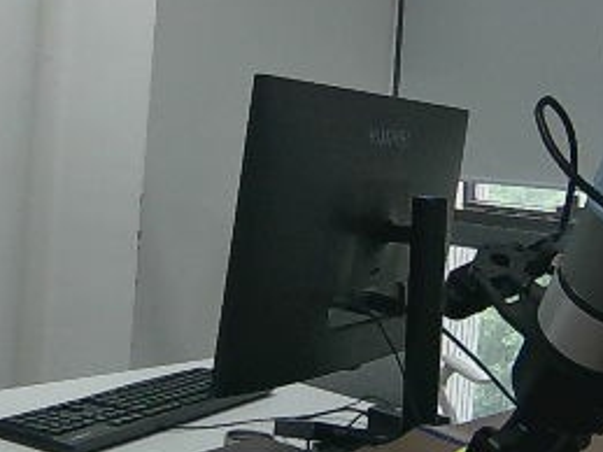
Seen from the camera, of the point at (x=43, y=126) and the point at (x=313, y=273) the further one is the point at (x=43, y=126).
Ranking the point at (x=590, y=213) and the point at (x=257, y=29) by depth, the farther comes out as the point at (x=257, y=29).
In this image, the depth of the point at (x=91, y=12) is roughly 2.47m.
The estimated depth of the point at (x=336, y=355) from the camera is 1.23m.
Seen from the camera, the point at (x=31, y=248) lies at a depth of 2.59m.
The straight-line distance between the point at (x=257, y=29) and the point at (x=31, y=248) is 0.76m.
